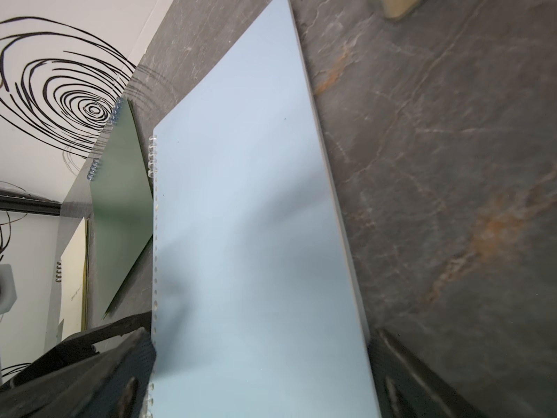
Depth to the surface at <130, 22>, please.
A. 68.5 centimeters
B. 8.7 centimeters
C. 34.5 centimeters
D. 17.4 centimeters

C. 34.5 centimeters

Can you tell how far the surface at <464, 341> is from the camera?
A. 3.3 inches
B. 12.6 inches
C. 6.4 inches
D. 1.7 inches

A. 3.3 inches

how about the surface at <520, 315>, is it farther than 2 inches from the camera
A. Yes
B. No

A. Yes

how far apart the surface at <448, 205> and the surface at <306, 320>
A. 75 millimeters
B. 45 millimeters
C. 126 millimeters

A. 75 millimeters

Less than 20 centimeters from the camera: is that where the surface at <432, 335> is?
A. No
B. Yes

B. Yes

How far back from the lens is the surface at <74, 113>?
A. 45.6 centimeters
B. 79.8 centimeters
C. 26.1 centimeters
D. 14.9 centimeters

A. 45.6 centimeters

